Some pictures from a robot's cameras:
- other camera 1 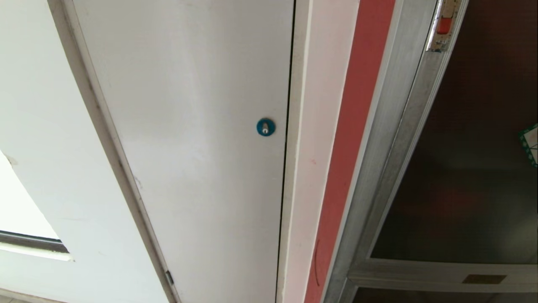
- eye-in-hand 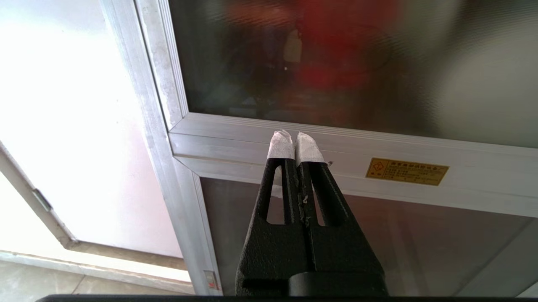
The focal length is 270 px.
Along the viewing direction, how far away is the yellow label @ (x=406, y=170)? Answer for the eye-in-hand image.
Around 32.2 centimeters.
